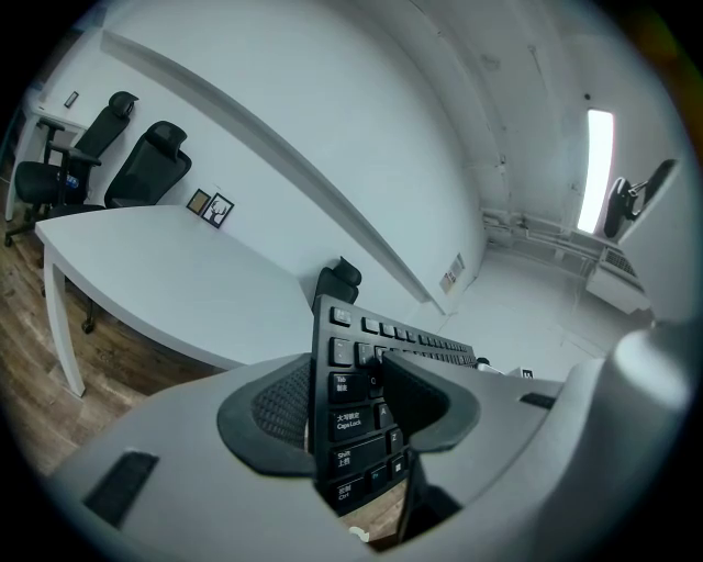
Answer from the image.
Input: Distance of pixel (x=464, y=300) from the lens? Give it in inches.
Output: That's 51.1 inches.
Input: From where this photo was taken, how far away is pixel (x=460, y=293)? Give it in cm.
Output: Estimated at 127.6 centimeters.
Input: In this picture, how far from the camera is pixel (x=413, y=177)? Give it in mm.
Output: 691 millimeters or so.
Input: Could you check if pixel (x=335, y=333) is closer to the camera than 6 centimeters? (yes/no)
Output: No.
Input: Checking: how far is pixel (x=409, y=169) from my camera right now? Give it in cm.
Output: Depth: 67.0 centimeters.
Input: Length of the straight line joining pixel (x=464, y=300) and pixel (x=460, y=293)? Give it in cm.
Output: Roughly 8.6 centimeters in a straight line.
